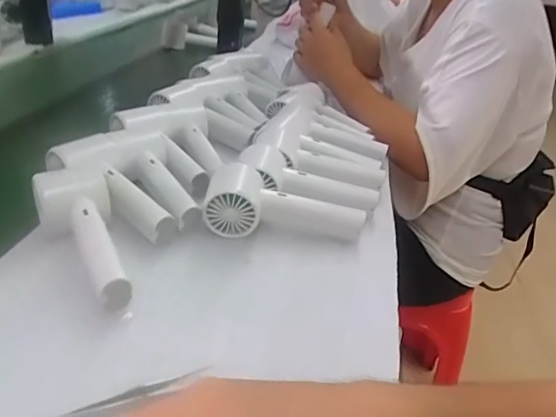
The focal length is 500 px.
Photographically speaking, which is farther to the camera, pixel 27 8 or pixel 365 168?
pixel 27 8

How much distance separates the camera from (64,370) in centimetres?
37.5

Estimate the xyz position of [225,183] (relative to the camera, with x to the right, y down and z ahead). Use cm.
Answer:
(-5.4, -2.6, 51.2)

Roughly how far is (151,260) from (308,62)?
1.507 ft

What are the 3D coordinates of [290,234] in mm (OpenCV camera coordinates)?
(13, 26, 497)

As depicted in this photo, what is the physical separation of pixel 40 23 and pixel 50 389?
0.793 m

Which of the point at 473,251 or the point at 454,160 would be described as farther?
the point at 473,251

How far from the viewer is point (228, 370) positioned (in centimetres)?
45.6

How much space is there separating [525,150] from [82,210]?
69.8 cm

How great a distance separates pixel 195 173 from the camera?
52.3 centimetres

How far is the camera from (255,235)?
1.581 feet

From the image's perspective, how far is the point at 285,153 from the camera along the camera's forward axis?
0.550 m

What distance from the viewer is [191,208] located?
1.526 feet

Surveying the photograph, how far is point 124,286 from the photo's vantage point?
0.367 m

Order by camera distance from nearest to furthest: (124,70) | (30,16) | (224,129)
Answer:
1. (224,129)
2. (30,16)
3. (124,70)

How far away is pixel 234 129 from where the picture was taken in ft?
2.109

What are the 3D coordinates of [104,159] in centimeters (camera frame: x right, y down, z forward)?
(-17.2, -4.9, 49.2)

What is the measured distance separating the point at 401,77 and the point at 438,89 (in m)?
0.204

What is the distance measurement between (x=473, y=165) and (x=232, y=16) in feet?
1.559

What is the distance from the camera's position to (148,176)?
0.504 m

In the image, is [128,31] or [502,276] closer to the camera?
[502,276]

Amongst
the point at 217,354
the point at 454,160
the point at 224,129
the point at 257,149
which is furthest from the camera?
the point at 454,160

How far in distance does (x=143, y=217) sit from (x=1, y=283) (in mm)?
127
